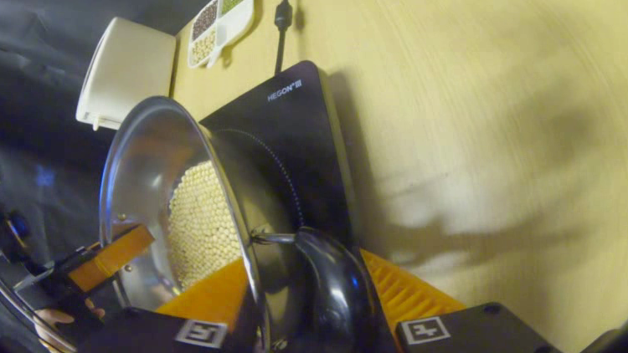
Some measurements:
**checking depth order, the spot at pixel (517,124) or the spot at pixel (86,141) nearer the camera?**
spot at pixel (517,124)

**Work out how far the spot at pixel (513,156) is from the camera's viewpoint. (in m)**
0.148

**what is distance of the spot at pixel (375,194) to the camera
(in m)**
0.209

**Compare the depth of the spot at pixel (401,297) and the spot at pixel (465,236). Which is farther?**
spot at pixel (465,236)

**How far apart, point to point, are the spot at pixel (517,124) and the spot at pixel (350,312), in m?**
0.170

